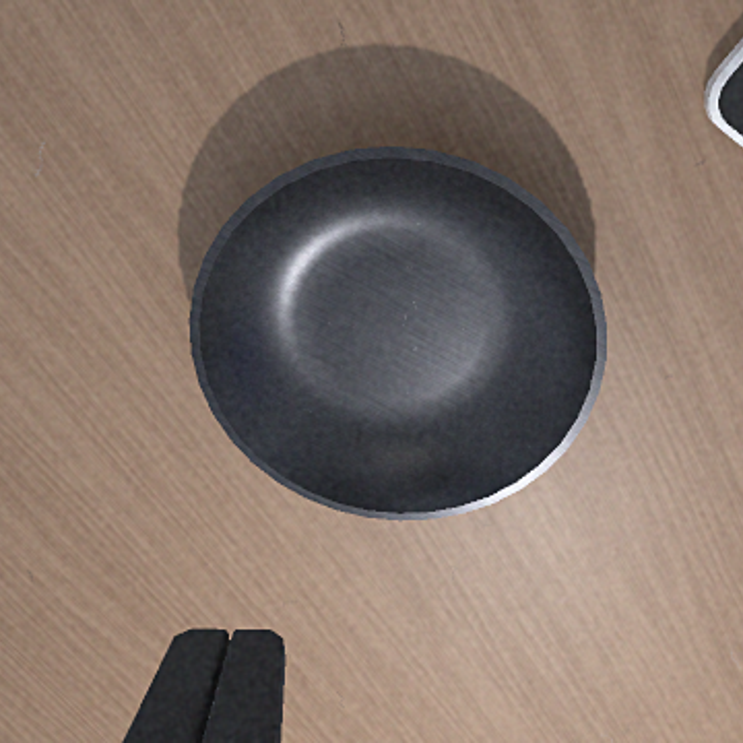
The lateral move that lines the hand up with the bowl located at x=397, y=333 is 1.8 centimeters to the right.
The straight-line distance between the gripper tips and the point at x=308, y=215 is 15.3 centimeters.
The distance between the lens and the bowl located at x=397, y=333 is 26.0 centimeters.
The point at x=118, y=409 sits 19.5 centimeters from the gripper's fingertips.
